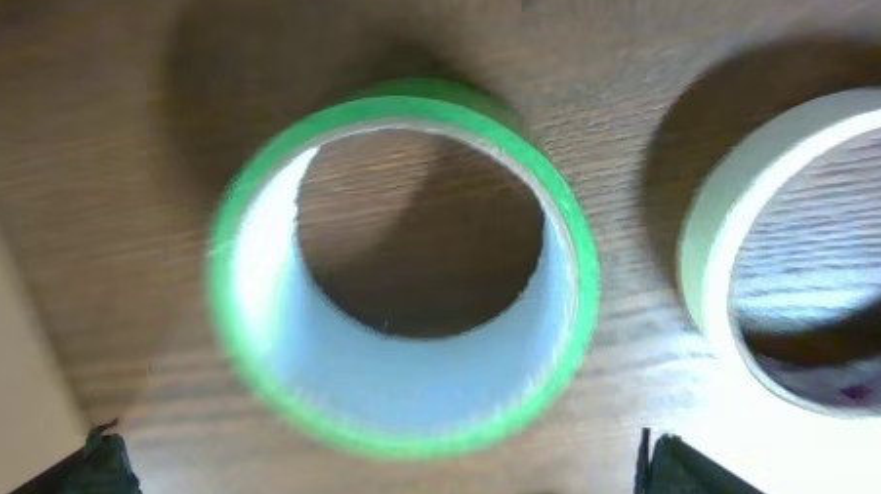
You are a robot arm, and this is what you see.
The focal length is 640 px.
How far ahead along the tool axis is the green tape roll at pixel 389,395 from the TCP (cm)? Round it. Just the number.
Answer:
7
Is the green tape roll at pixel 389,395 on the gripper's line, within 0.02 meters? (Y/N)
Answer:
N.
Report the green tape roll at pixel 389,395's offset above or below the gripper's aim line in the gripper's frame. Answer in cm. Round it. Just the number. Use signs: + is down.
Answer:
4
